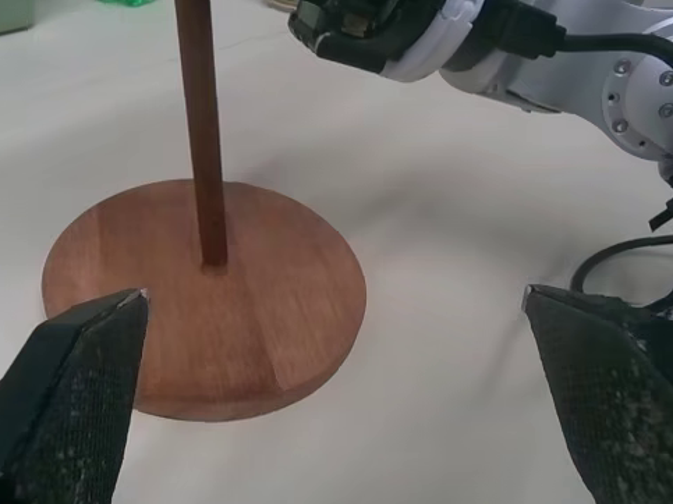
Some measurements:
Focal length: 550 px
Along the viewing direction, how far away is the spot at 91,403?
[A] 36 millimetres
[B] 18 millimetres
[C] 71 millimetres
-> C
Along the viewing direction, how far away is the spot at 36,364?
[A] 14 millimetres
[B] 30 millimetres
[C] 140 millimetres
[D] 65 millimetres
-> D
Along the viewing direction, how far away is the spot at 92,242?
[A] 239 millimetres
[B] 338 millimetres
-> A
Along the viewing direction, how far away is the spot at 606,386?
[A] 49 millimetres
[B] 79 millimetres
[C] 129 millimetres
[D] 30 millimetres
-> B
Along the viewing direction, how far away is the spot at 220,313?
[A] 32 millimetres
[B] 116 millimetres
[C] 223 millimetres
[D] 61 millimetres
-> C
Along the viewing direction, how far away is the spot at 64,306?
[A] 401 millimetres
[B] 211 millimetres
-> B
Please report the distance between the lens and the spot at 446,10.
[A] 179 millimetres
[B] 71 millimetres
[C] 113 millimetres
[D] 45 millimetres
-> A
